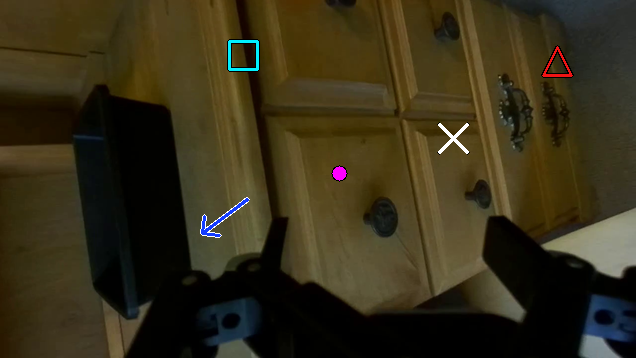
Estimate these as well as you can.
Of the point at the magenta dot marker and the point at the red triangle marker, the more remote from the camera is the point at the red triangle marker.
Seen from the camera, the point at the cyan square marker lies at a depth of 230mm.
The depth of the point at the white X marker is 389mm.
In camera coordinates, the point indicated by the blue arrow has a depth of 271mm.
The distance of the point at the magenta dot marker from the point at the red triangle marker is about 590mm.
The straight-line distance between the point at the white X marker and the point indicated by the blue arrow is 272mm.
